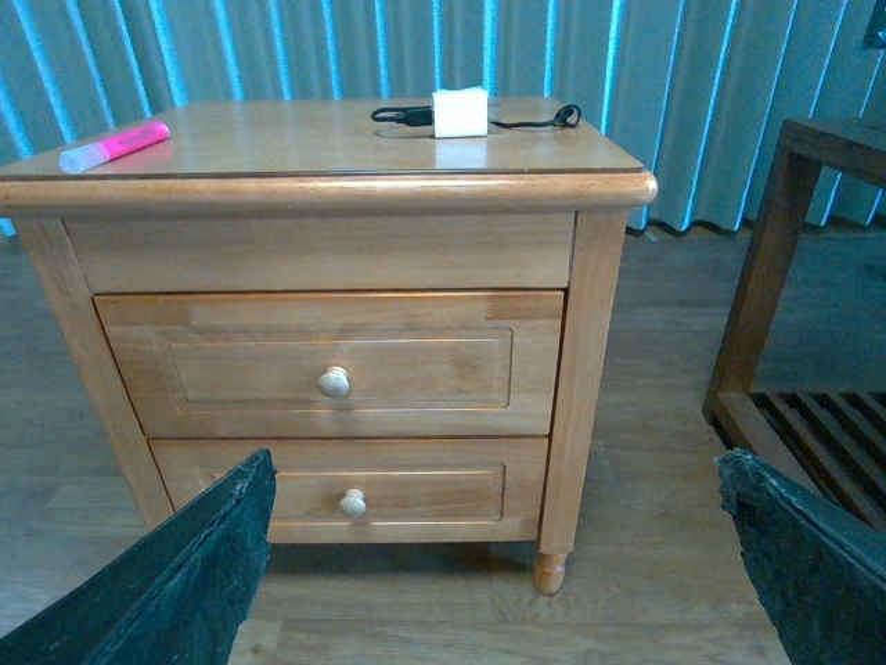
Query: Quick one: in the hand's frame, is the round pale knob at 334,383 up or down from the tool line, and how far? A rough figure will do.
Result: Down by 184 mm.
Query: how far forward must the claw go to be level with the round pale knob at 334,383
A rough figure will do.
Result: Roughly 291 mm.
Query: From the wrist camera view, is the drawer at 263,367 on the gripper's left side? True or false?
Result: True.
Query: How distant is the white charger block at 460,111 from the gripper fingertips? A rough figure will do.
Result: Roughly 430 mm.
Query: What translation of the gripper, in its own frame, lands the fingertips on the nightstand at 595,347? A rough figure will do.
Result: Right by 116 mm / down by 163 mm / forward by 314 mm.
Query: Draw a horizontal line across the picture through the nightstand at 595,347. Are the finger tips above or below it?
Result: Below.
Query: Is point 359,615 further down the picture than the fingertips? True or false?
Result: True.
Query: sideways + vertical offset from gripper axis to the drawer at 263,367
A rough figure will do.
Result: Left by 161 mm / down by 183 mm.
